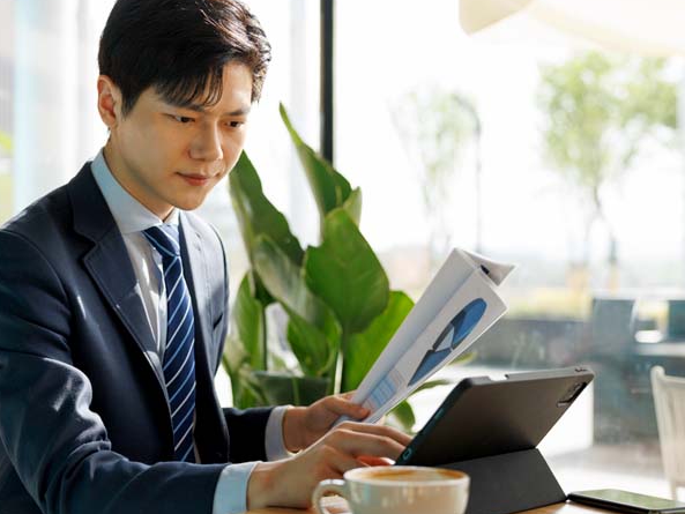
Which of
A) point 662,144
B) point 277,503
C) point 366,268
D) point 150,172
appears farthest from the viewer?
point 662,144

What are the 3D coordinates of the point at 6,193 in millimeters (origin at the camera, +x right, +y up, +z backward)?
(-1023, 193, -3129)

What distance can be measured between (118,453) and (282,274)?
4.52 feet

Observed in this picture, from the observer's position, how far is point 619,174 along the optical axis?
3209 millimetres

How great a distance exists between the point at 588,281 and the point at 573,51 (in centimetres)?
73

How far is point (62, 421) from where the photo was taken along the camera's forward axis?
4.14 feet

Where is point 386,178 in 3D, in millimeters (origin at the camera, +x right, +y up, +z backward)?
(162, 291, -3843)

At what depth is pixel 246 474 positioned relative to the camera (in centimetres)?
121

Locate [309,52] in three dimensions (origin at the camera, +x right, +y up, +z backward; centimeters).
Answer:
(-13, 78, -395)

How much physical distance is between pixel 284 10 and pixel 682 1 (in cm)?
175

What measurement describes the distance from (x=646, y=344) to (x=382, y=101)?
132cm

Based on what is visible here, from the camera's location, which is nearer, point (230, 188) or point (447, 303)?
point (447, 303)

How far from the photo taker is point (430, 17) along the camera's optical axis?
375 centimetres

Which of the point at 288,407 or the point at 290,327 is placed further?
the point at 290,327

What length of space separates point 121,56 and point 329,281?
43.5 inches

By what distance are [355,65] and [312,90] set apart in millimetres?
193

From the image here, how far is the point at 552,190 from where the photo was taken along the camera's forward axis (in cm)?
338

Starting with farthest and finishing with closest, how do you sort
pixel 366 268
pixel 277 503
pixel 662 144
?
1. pixel 662 144
2. pixel 366 268
3. pixel 277 503

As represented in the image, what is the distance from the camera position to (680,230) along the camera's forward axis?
3.15m

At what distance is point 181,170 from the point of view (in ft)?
5.04

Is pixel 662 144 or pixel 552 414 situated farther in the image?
pixel 662 144

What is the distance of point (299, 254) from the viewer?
111 inches

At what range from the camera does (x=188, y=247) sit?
70.0 inches
